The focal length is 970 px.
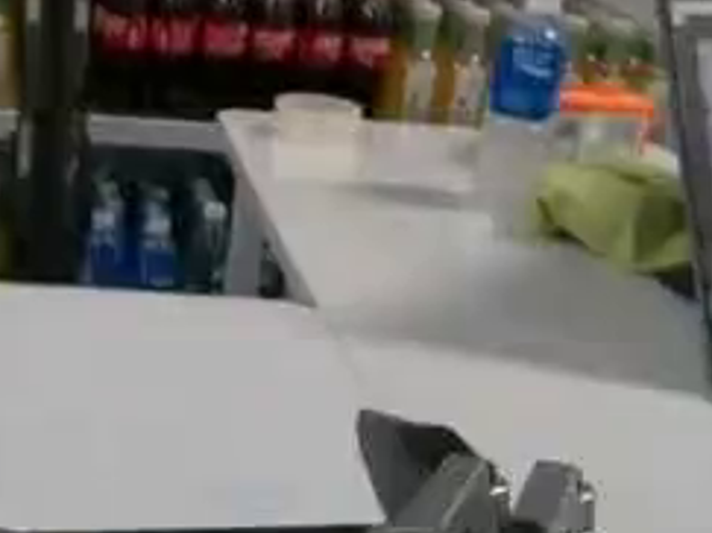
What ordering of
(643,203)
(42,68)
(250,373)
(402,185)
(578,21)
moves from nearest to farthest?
(250,373) < (643,203) < (402,185) < (42,68) < (578,21)

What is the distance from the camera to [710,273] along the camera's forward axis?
66.3 centimetres

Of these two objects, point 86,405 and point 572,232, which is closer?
point 86,405

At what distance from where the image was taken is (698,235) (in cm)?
65.1

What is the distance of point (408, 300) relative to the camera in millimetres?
719

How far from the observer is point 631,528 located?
49.5cm

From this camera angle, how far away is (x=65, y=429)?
1.543ft

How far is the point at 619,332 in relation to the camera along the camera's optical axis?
28.95 inches

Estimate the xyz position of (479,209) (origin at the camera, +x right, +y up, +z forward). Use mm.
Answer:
(112, 55, 977)

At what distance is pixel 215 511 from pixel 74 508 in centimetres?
6.3

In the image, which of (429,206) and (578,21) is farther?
(578,21)

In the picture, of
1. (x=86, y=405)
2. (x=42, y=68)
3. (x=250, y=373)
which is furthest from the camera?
(x=42, y=68)

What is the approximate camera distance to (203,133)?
4.425 ft

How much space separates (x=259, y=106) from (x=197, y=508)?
3.460 feet

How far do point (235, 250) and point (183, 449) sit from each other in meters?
0.789

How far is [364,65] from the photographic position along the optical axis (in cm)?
143.4

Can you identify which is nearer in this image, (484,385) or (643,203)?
(484,385)

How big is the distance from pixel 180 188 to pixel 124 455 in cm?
111.9

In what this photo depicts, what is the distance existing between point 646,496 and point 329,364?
0.183 meters

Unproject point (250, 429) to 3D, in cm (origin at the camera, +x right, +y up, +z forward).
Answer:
(-5.6, -8.5, 50.9)

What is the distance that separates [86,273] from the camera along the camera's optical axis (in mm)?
1390

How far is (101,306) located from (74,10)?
0.693 m

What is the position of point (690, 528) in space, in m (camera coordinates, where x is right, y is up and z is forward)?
(0.154, -0.124, 0.506)
